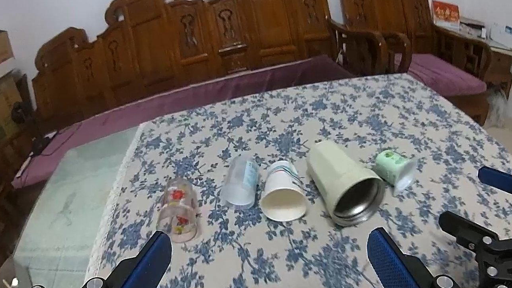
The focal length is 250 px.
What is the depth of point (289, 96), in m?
0.728
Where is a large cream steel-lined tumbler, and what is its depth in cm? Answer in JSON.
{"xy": [344, 182], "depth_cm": 32.0}
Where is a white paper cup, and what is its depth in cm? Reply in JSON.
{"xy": [282, 191], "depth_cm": 35.5}
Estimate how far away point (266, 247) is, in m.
0.353
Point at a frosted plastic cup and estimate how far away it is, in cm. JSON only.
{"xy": [239, 181], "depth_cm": 39.4}
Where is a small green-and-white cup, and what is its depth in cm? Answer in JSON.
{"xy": [394, 167], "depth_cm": 37.2}
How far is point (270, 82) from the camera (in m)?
1.109
